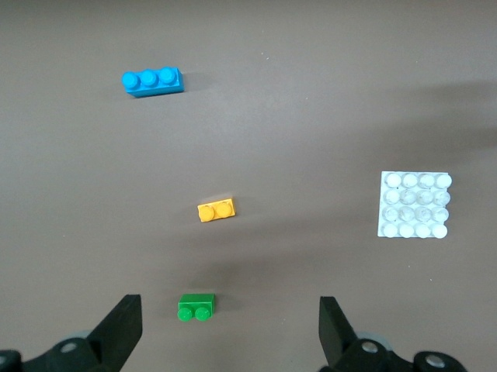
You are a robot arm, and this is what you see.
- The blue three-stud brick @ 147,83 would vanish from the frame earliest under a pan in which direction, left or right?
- Right.
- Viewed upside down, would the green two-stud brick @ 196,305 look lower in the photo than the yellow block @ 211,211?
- No.
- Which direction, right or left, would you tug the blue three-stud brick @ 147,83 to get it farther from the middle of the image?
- Left.
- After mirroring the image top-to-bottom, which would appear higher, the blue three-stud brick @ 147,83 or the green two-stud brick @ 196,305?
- The green two-stud brick.
